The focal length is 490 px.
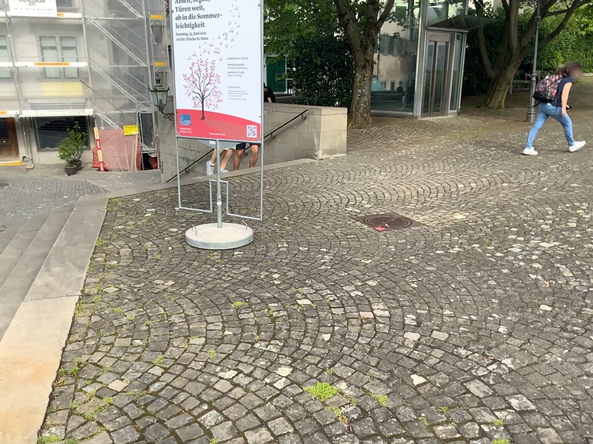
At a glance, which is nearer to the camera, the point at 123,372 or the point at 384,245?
the point at 123,372

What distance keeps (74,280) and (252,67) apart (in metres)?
2.22

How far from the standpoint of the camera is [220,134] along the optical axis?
4410 millimetres

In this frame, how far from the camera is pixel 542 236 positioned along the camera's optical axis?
452 centimetres

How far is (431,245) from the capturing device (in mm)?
4422

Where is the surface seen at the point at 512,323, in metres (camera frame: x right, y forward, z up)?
(1.36, 3.04, -0.63)

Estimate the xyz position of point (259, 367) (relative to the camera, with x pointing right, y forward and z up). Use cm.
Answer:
(-17, 256, -76)

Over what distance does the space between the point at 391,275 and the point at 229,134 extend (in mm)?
1890

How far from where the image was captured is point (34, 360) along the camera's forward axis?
256 cm

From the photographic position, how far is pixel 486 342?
2.83m

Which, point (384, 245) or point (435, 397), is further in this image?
point (384, 245)

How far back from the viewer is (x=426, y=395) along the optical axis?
2.35m

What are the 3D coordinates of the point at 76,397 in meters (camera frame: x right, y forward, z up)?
(-1.00, 2.28, -0.81)

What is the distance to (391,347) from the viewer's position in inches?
110

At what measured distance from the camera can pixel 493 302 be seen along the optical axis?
3.33 meters

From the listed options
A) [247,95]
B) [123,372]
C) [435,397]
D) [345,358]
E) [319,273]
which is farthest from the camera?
[247,95]

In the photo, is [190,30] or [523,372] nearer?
[523,372]

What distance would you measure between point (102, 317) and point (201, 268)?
1000 millimetres

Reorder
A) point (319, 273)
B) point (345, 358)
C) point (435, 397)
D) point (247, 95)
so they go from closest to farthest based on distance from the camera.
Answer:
1. point (435, 397)
2. point (345, 358)
3. point (319, 273)
4. point (247, 95)

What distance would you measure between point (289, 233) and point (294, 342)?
206 centimetres

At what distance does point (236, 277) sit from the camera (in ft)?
12.3

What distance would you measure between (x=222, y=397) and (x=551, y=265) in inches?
114

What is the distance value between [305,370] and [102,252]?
240 cm
